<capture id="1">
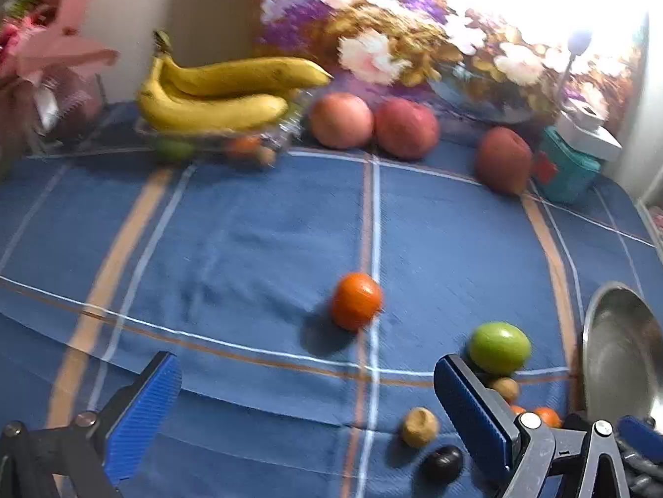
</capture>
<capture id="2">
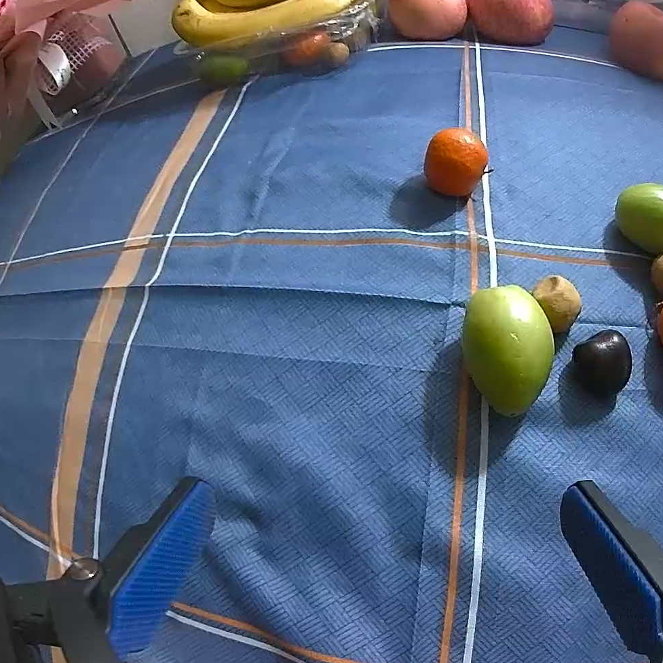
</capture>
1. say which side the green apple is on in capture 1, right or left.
Right
